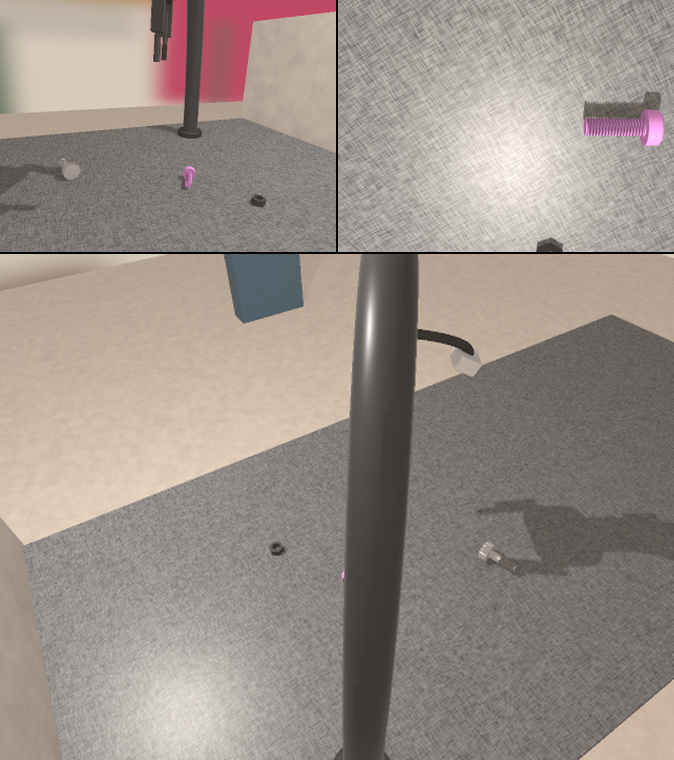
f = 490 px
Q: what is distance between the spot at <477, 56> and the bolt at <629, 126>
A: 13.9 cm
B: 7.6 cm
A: A
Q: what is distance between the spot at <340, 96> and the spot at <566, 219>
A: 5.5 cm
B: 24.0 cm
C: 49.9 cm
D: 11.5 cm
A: B
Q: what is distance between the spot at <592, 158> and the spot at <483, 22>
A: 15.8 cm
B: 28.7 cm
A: A
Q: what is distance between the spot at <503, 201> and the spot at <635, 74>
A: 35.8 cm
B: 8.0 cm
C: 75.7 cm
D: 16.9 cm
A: D
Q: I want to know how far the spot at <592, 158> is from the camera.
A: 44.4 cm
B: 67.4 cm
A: A
